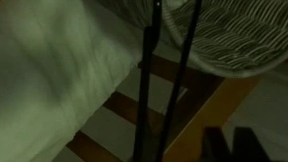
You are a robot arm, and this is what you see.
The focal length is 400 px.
Which is the far one, the spot at pixel 87,160 or the spot at pixel 14,60? the spot at pixel 87,160
How far into the scene is the spot at pixel 65,63, counting from the camera (cm)? 60.5 cm
Please tell me the depth of the spot at pixel 28,65 as seen from the camera. Give it in cm. 56.9 cm
If I'm looking through this camera, how far away is the spot at pixel 59,23 (cm)? 57.4 cm
